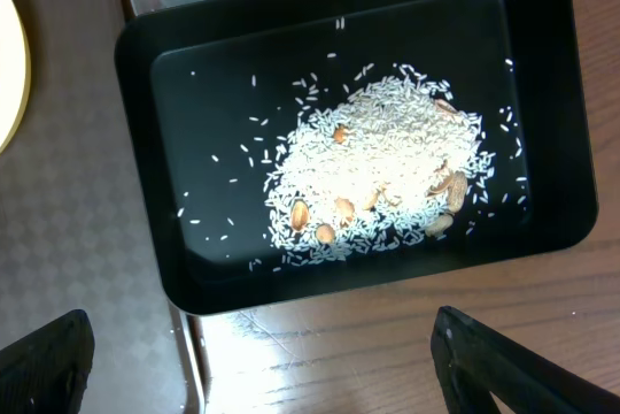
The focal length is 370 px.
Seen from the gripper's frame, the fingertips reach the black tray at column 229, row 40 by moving 19 millimeters left, 68 millimeters up and 209 millimeters forward.
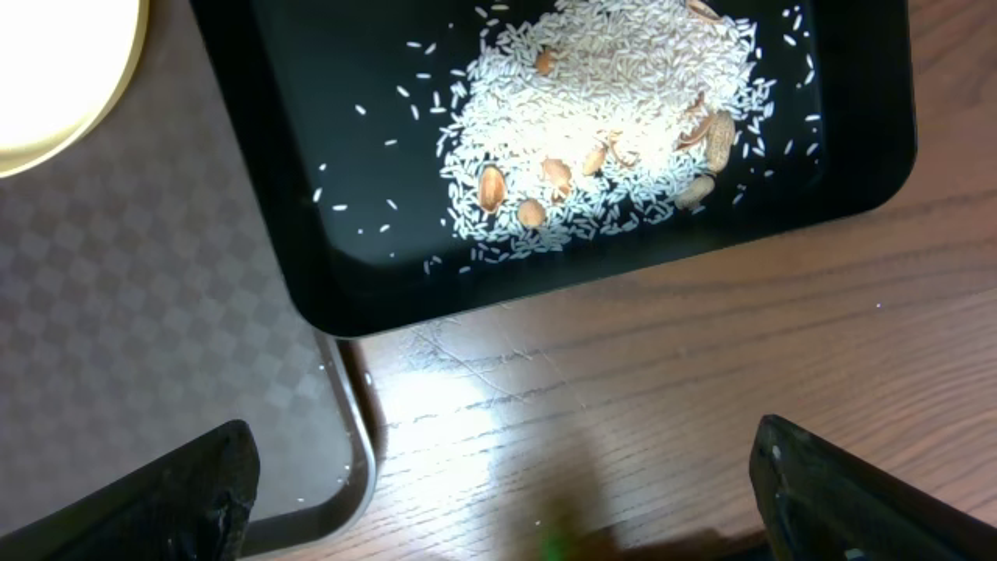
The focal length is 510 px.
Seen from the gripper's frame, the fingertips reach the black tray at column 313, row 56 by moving 84 millimeters left, 68 millimeters up and 179 millimeters forward.
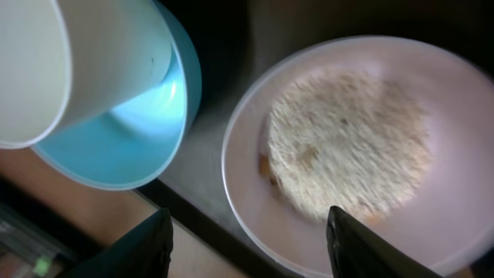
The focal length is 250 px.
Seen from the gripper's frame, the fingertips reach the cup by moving 51 millimeters left, 64 millimeters up and 13 millimeters forward.
